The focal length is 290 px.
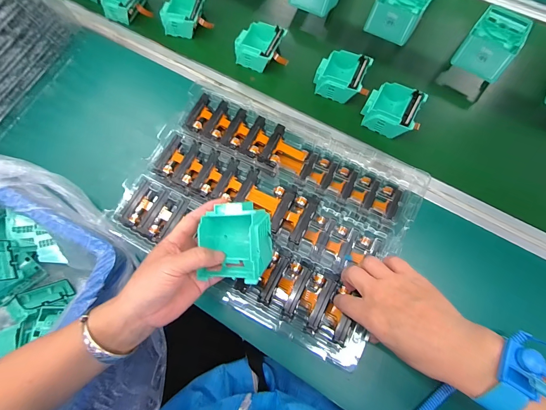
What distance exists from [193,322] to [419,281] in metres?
0.55

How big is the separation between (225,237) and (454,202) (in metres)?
0.34

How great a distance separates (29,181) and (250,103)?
34.4 cm

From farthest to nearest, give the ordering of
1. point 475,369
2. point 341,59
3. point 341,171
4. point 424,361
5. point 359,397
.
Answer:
point 341,59, point 341,171, point 359,397, point 424,361, point 475,369

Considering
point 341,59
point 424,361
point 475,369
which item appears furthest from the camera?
point 341,59

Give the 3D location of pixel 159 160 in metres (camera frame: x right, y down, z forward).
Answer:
(-0.169, -0.067, 0.432)

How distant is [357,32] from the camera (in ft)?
1.83

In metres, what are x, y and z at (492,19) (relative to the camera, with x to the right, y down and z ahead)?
(0.409, -0.346, 0.541)

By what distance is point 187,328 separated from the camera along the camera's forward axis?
682 mm

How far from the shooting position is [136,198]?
415 millimetres

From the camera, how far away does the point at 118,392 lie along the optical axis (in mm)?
417

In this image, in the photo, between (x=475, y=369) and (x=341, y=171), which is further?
(x=341, y=171)

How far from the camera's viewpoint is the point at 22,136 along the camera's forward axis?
0.53 meters

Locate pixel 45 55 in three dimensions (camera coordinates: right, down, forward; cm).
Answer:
(-41.0, -26.9, 52.3)

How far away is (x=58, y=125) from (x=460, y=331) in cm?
70.6

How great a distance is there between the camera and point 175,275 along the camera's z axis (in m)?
0.28

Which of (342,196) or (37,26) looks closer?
(342,196)

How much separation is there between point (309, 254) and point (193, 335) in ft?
1.44

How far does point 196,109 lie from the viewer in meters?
0.46

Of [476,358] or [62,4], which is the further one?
[62,4]

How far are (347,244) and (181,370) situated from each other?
52.5cm

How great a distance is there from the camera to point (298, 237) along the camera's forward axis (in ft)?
1.25

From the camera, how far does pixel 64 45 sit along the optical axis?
54.5 cm
